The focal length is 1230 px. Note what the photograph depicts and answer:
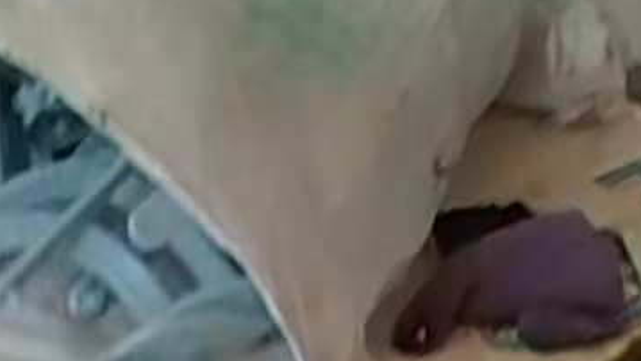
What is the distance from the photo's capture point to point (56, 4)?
567 mm

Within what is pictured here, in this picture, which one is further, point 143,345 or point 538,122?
point 538,122

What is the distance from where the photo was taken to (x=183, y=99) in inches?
20.81

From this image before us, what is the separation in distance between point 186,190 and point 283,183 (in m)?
0.06

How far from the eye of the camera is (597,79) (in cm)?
91.1

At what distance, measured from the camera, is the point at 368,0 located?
28.57 inches

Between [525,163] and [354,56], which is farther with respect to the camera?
[525,163]

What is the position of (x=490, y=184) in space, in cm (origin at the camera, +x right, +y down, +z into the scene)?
(11.6, 0.3, 84.5)

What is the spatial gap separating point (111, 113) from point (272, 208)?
0.293 feet

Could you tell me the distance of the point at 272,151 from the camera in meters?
0.57

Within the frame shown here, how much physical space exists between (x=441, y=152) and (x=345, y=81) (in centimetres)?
8.4

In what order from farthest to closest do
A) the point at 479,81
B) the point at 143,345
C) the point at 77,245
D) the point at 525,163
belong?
the point at 525,163 → the point at 479,81 → the point at 77,245 → the point at 143,345

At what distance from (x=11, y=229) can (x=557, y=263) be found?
0.31 m

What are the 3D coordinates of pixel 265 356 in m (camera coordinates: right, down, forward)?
(-0.029, 0.092, 0.637)

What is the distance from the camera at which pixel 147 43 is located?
54.7 cm

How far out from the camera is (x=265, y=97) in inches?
22.95

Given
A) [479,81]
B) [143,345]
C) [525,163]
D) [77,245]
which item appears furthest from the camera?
[525,163]

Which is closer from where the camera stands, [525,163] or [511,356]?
[511,356]

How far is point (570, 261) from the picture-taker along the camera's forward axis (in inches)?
28.73

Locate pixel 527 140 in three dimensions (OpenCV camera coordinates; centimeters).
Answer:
(14.8, -2.9, 88.4)

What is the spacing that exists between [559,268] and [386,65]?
0.16 metres

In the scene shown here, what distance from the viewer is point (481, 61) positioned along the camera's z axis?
762 mm

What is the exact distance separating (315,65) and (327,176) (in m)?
0.07
